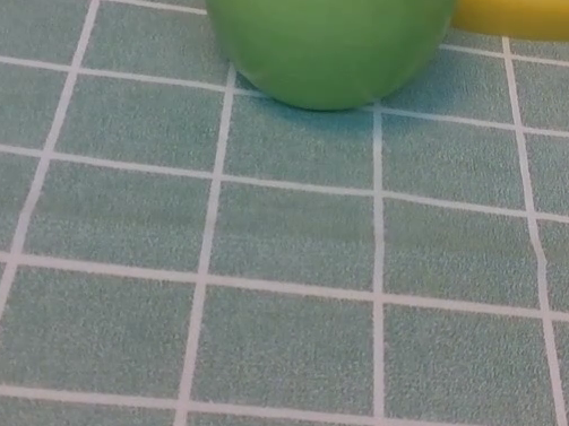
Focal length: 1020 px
How far does the surface at [430, 398] sit from the surface at [497, 406]? Answer in a sentence.
Answer:
distance from the surface at [497, 406] to the surface at [430, 398] is roughly 1.8 centimeters
What depth would a depth sensor at the camera report for the surface at [497, 406]? Answer in a sentence.
Answer:
The range from the camera to the surface at [497, 406] is 26.2 centimeters.
How much distance separates the camera from the surface at [449, 297]? Answer in a sentence.
Answer:
The surface at [449, 297] has a depth from the camera of 28.5 centimeters.
What is the distance between the camera and the surface at [407, 223]? Answer in a sentence.
Answer:
In camera coordinates, the surface at [407, 223] has a depth of 30.3 centimeters.
Estimate the true distance between the surface at [72, 133] and the surface at [390, 139]. Answer in a sentence.
Answer:
The surface at [390, 139] lies at a distance from the surface at [72, 133] of about 9.9 centimeters.
Is it the surface at [430, 398] or the surface at [390, 139] that's closer to the camera? Answer in a sentence.
Answer:
In the depth comparison of the surface at [430, 398] and the surface at [390, 139], the closer one is the surface at [430, 398].
Where along the depth axis is the surface at [72, 133], counting from the camera? Answer in a sentence.
Answer:
The image puts the surface at [72, 133] at a depth of 31.2 centimeters.
the surface at [380, 9] further than 10 centimeters from cam
Answer:
yes
